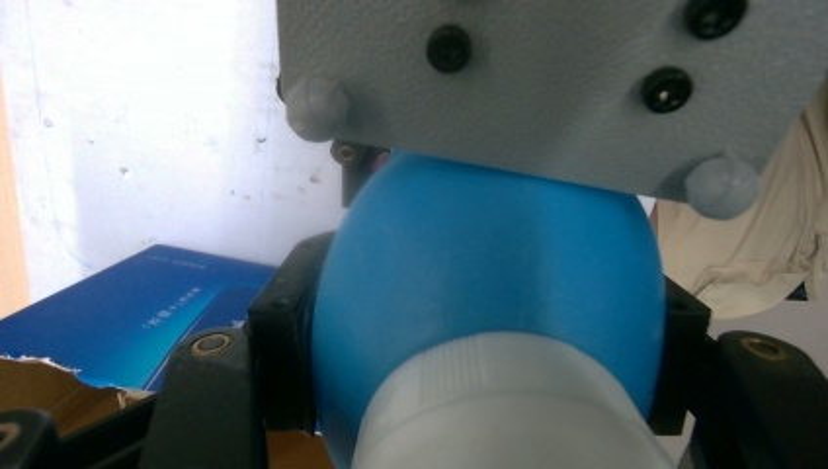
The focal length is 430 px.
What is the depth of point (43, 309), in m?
0.248
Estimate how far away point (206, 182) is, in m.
0.339
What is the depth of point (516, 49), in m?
0.060
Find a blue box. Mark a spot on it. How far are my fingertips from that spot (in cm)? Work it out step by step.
Where the fingertips would meet: at (450, 263), depth ~ 11.4 cm
Blue box: at (125, 317), depth ~ 25.5 cm
Ahead = object depth - fingertip depth = 25.5 - 11.4 = 14.1 cm
Right of the fingertips ~ -18.5 cm
Down from the fingertips ~ 4.3 cm
Distance = sqrt(ahead**2 + right**2 + down**2) = sqrt(14.1**2 + (-18.5)**2 + 4.3**2) = 23.7 cm
